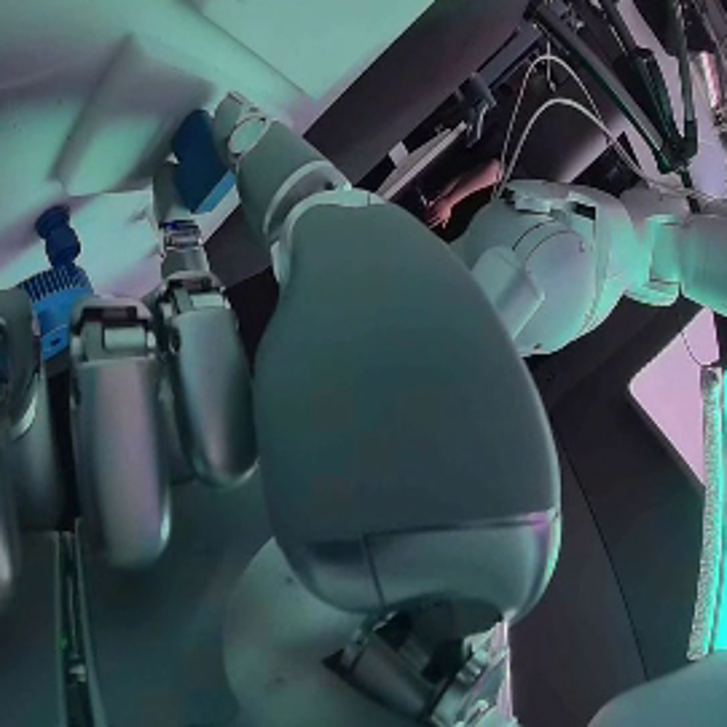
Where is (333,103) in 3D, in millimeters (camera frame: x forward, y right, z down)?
(221, -15, -142)

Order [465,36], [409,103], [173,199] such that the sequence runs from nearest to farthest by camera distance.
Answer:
[173,199], [465,36], [409,103]

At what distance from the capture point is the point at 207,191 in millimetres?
108

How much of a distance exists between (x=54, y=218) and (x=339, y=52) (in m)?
0.14

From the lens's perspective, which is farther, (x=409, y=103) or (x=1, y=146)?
(x=409, y=103)

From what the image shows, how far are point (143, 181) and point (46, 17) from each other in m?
0.08

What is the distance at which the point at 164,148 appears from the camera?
10.8 cm

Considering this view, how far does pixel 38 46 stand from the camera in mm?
44

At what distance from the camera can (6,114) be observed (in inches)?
1.92

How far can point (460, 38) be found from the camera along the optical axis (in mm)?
310

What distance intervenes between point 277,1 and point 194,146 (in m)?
0.05

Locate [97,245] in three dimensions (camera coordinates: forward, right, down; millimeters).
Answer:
(139, -129, -42)

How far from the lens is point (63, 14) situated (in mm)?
43

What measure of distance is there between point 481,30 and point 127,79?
416 millimetres

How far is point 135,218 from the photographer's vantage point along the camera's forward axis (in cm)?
14.7

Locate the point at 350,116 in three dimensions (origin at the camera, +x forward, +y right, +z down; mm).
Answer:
(273, -5, -163)

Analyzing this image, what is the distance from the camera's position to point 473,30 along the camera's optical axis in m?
0.32

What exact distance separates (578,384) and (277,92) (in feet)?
9.83

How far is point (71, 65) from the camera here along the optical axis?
5.5 cm

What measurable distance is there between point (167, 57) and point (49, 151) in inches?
1.79

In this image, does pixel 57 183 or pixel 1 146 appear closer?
pixel 1 146

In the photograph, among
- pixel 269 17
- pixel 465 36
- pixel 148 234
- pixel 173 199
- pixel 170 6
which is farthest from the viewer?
pixel 465 36

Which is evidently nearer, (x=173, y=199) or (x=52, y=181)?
(x=52, y=181)
